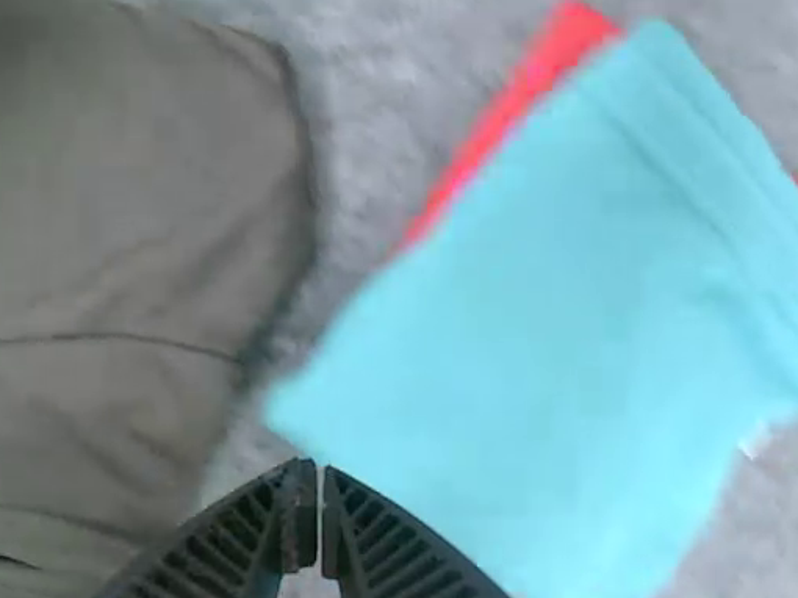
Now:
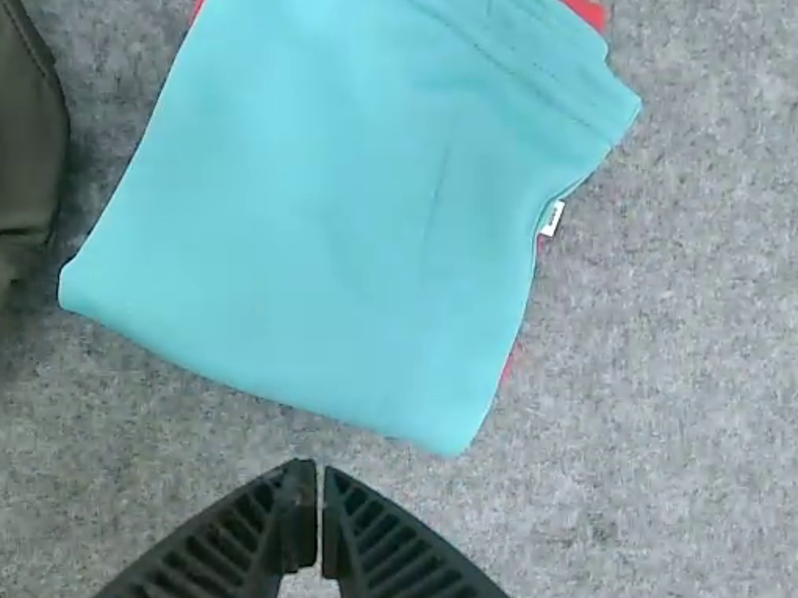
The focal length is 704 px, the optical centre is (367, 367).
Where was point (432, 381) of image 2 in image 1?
[592, 574]
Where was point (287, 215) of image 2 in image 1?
[500, 383]
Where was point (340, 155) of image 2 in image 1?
[569, 336]
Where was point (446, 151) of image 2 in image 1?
[675, 354]
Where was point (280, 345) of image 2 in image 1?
[457, 506]
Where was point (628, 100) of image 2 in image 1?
out of view
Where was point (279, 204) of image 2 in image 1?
[496, 370]
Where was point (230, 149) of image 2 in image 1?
[466, 308]
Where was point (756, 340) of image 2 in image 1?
out of view
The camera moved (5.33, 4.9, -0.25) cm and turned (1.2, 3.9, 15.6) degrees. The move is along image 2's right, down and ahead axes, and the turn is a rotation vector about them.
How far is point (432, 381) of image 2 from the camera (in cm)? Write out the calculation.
Match in image 1: (592, 574)
Lens distortion: small
Corrected for the turn = (592, 574) rotated by (-1.2, -3.9, -15.6) degrees = (590, 524)
Shift in x = 590 - 432 = 158 px
Pixels from centre = 590 - 367 = 223 px
Depth = (focal length × move right - pixels from centre × move ahead) / shift = (704 × 5.33 - 223 × (-0.25)) / 158 = (3752.32 - (-55.75)) / 158 = 3808.07 / 158 = 24.1 cm
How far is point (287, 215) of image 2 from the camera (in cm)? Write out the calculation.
Match in image 1: (500, 383)
Lens distortion: small
Corrected for the turn = (500, 383) rotated by (-1.2, -3.9, -15.6) degrees = (453, 368)
Shift in x = 453 - 287 = 166 px
Pixels from centre = 453 - 367 = 86 px
Depth = (focal length × move right - pixels from centre × move ahead) / shift = (704 × 5.33 - 86 × (-0.25)) / 166 = (3752.32 - (-21.5)) / 166 = 3773.82 / 166 = 22.7 cm
